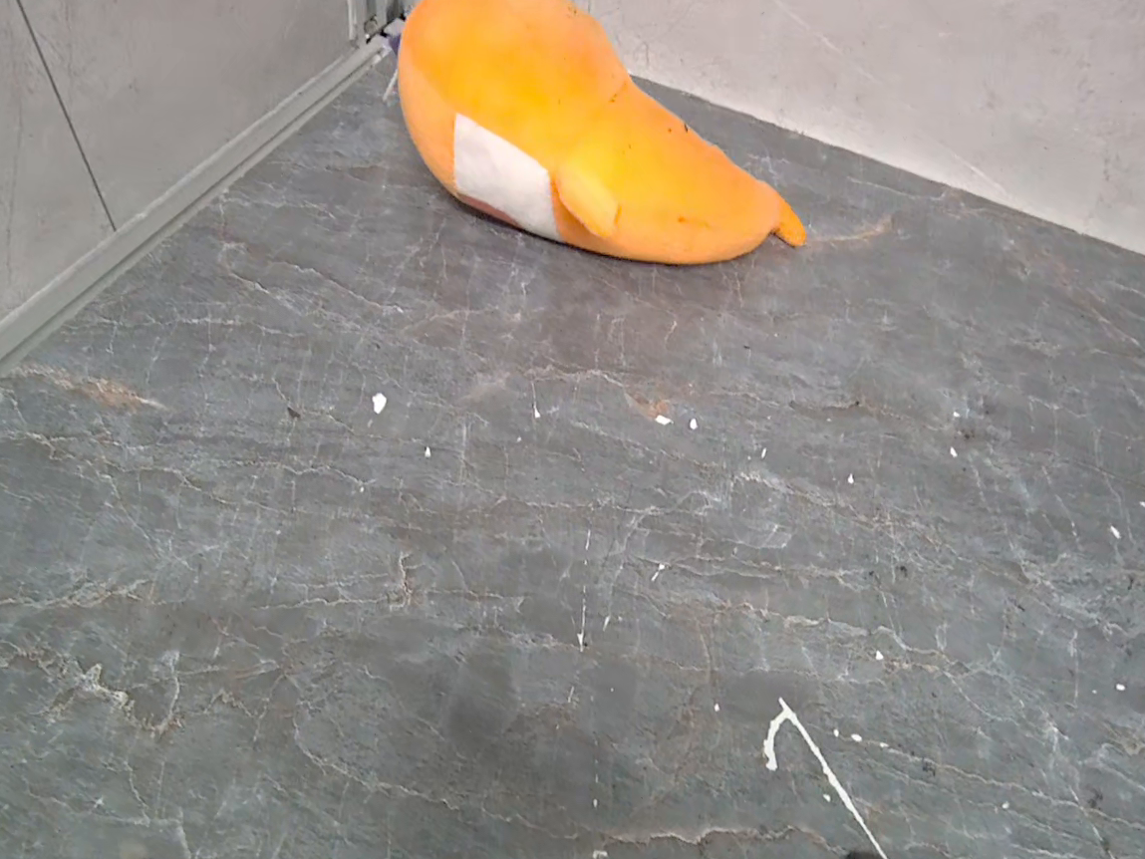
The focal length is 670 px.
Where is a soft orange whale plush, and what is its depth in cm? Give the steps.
Position in the image: (573, 132)
Edge pixels: (416, 5), (689, 264)
Span in the image = sqrt((689 - 416)**2 + (264 - 5)**2) = 376 px
Actual span ~ 17.5 cm
Distance from the camera = focal length * actual span / span in the image = 670 * 17.5 / 376 = 31.2 cm
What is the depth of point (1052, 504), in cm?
30.3
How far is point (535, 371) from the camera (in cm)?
31.7
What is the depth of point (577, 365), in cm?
32.1
